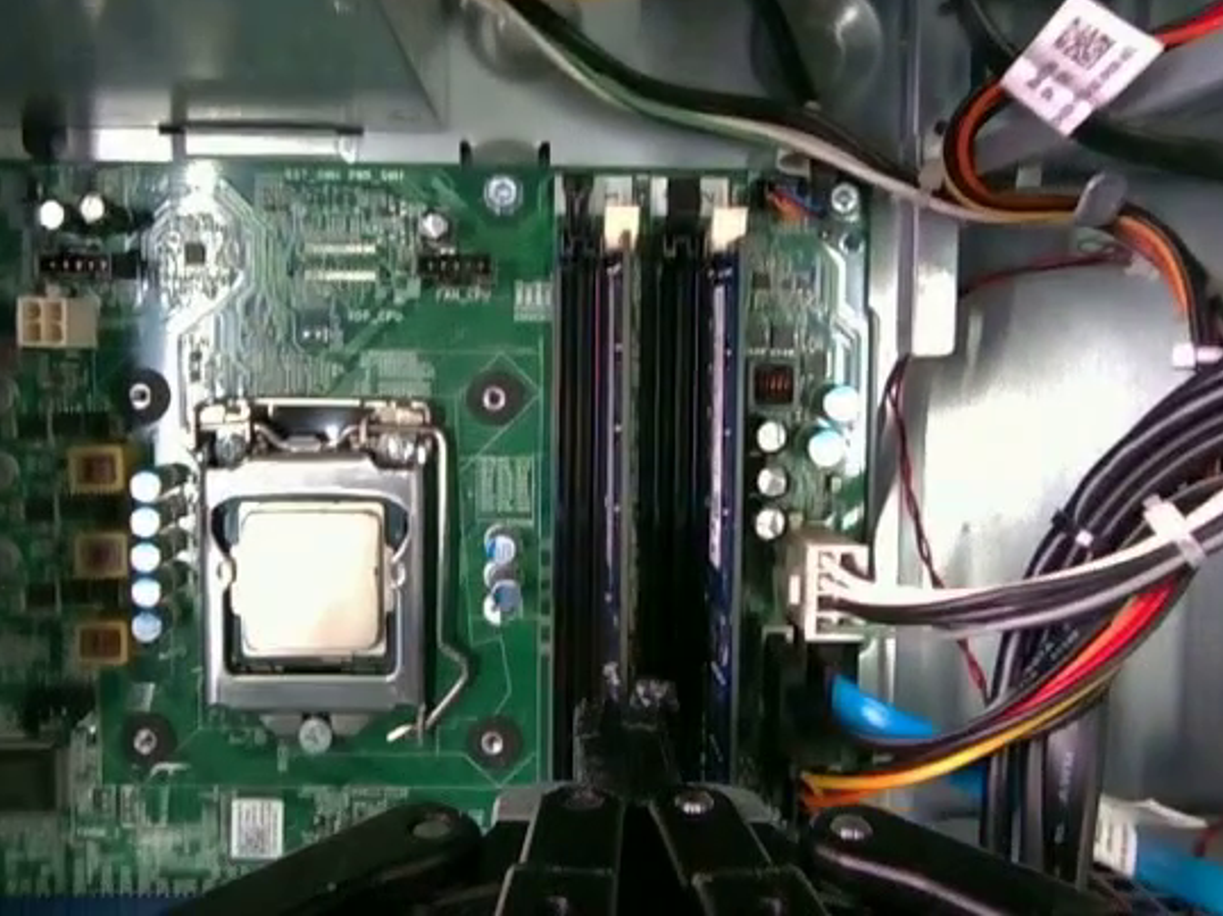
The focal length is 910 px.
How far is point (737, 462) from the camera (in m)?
0.173
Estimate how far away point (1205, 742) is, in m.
0.219
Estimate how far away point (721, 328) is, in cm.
17.1
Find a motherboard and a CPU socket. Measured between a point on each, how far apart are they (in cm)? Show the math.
Motherboard: at (273, 483), depth ≈ 18.7 cm
CPU socket: at (323, 517), depth ≈ 18.7 cm
Gap across the image ≈ 1.3 cm
Depth gap = 18.7 - 18.7 = 0.0 cm
Straight-line distance = sqrt(gap across the image^2 + depth gap^2) = sqrt(1.3^2 + 0.0^2) = 1.3 cm
